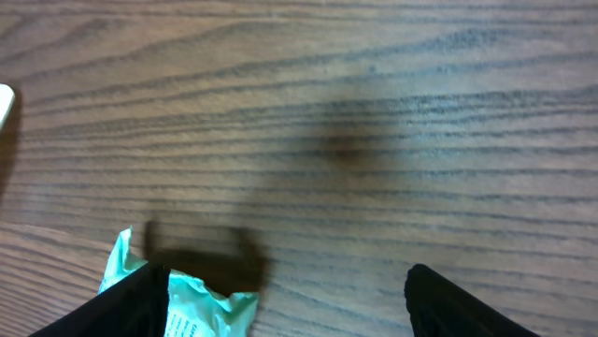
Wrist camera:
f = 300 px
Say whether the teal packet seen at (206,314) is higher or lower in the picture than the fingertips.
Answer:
The teal packet seen at (206,314) is lower in the picture.
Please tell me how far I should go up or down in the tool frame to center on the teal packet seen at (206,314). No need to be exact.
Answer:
The teal packet seen at (206,314) is 40mm down.
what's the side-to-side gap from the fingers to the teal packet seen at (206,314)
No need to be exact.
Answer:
38mm to the left, approximately.
